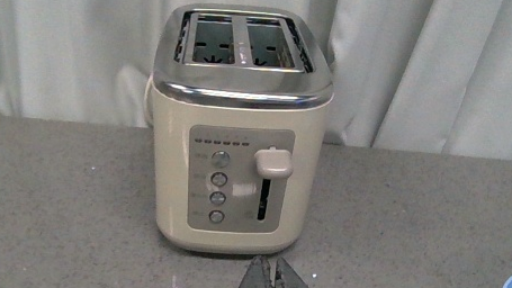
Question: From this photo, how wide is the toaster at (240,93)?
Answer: My estimate is 13.9 cm.

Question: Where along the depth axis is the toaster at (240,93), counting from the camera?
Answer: Roughly 33.6 cm from the viewpoint.

